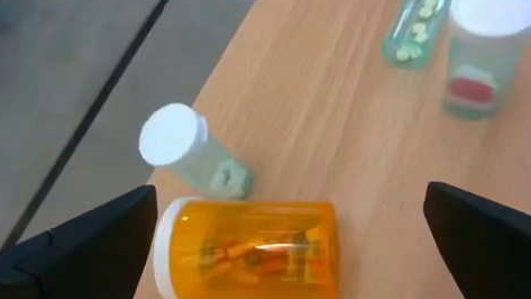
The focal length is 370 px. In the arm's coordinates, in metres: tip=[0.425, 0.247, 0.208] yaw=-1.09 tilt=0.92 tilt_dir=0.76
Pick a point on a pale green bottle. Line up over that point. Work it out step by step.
Pale green bottle: pixel (189, 151)
Spot straight below the gripper: (317, 232)
Error right in the picture ≈ -0.038 m
Error up in the picture ≈ 0.024 m
Picture right, in the arm's axes = (cos(yaw), sin(yaw)) = (cos(-1.09), sin(-1.09)) = (0.462, -0.887)
Picture up, in the arm's axes = (-sin(yaw), cos(yaw)) = (0.887, 0.462)
Move = error right × picture right + error up × picture up = -0.038 × (0.462, -0.887) + 0.024 × (0.887, 0.462) = (0.004, 0.045) m
New position = tip + move = (0.425, 0.247) + (0.004, 0.045) = (0.429, 0.292) m
Distance to move = √(0.004² + 0.045²) = 0.045 m
Lined up already (within 0.02 m)? 0.045 ≥ 0.02, so no
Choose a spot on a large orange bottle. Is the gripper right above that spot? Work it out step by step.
Large orange bottle: pixel (245, 252)
Spot straight below the gripper: (317, 232)
Error right in the picture ≈ -0.027 m
Error up in the picture ≈ -0.007 m
Picture right, in the arm's axes = (cos(yaw), sin(yaw)) = (cos(-1.09), sin(-1.09)) = (0.462, -0.887)
Picture up, in the arm's axes = (-sin(yaw), cos(yaw)) = (0.887, 0.462)
Move = error right × picture right + error up × picture up = -0.027 × (0.462, -0.887) + (-0.007) × (0.887, 0.462) = (-0.019, 0.021) m
New position = tip + move = (0.425, 0.247) + (-0.019, 0.021) = (0.406, 0.268) m
Distance to move = √((-0.019)² + 0.021²) = 0.028 m
Lined up (within 0.02 m)? 0.028 ≥ 0.02, so no
